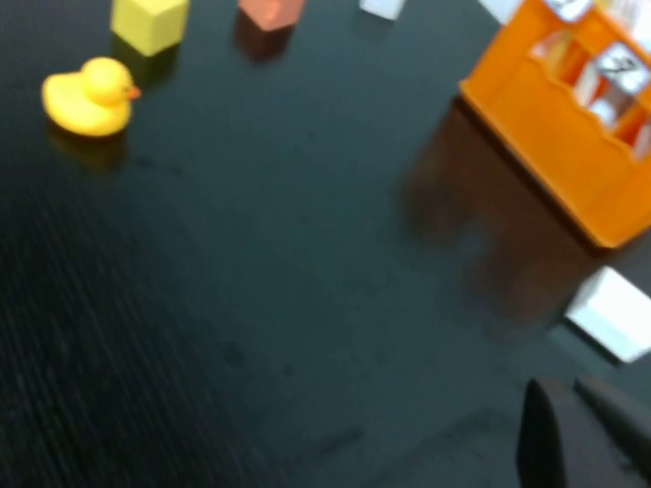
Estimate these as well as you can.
The yellow cube at (150, 24) has a depth from the camera of 417 mm.
The yellow rubber duck at (86, 101) has a depth from the camera of 368 mm.
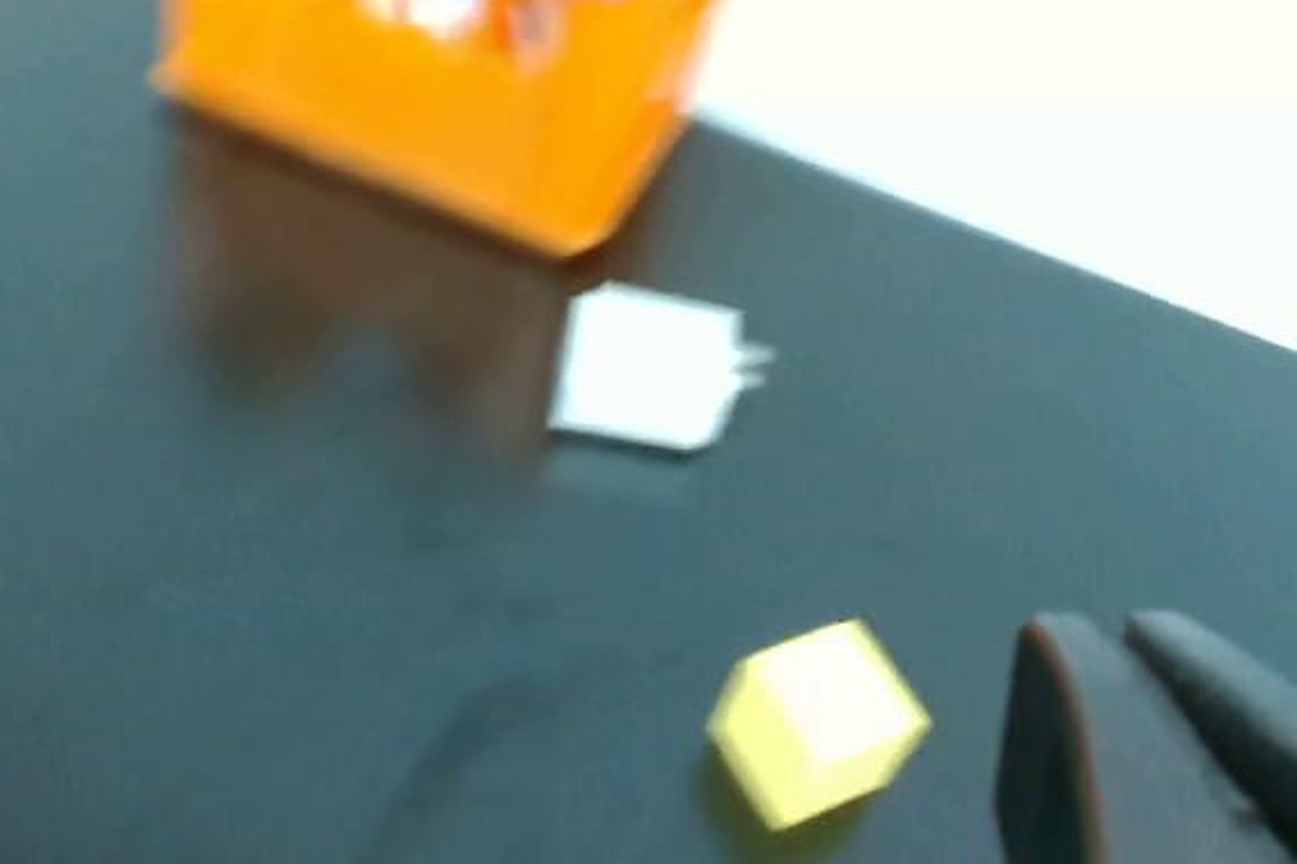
The yellow cube at (816, 725) has a depth from the camera of 376 mm.
